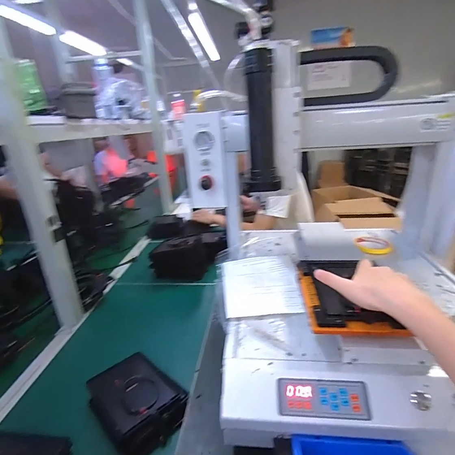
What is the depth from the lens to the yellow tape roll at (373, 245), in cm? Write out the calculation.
Edge pixels: (354, 244), (393, 247)
Physical size across the line of sight: about 10.1 cm
Size in pixels = sqrt((393 - 354)^2 + (247 - 244)^2) = 39 px
Focal length: about 280 px
Depth = focal length * physical size / size in pixels = 280 * 10.1 / 39 = 72.5 cm
